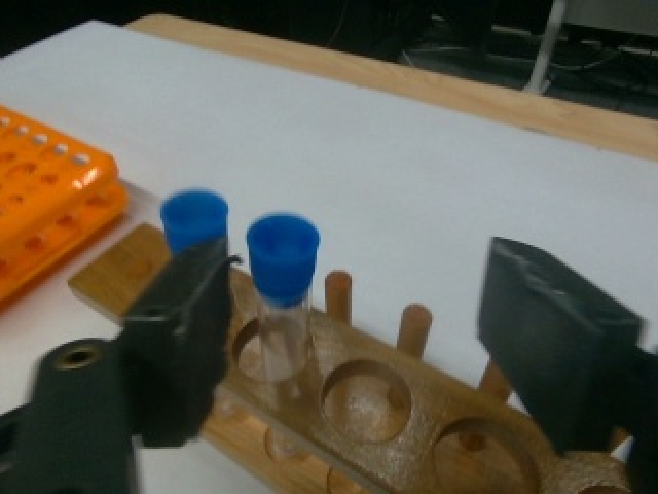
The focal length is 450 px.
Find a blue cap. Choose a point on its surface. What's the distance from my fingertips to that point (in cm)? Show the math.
Where the fingertips would meet: pixel (346, 280), depth ≈ 11.2 cm
Blue cap: pixel (280, 235), depth ≈ 10.3 cm
Ahead = object depth - fingertip depth = 10.3 - 11.2 = -0.9 cm
Right of the fingertips ≈ -1.6 cm
Down from the fingertips ≈ -1.1 cm
Distance = sqrt(ahead^2 + right^2 + down^2) = sqrt((-0.9)^2 + (-1.6)^2 + (-1.1)^2) = 2.1 cm
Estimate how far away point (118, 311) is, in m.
0.138
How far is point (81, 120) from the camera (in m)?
0.396
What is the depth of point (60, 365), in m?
0.063
